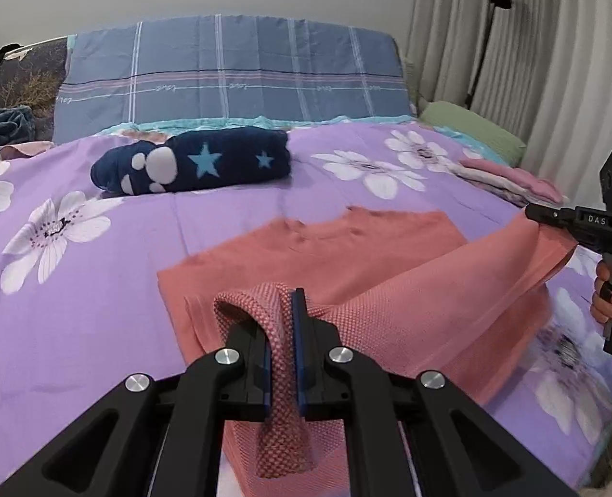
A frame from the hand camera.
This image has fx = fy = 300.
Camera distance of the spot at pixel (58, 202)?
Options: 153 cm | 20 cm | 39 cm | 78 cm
39 cm
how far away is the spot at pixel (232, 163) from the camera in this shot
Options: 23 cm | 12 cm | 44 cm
44 cm
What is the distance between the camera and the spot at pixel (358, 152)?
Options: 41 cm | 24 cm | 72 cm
72 cm
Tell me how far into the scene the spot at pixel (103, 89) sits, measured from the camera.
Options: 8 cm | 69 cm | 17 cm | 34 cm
69 cm
